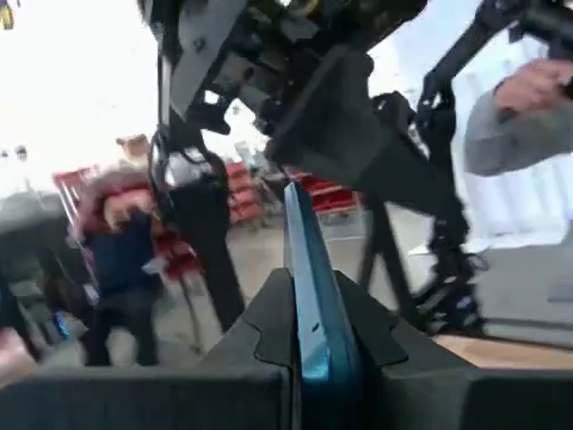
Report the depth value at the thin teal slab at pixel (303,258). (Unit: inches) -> 3.6 in
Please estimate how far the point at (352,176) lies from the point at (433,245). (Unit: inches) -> 32.6 in
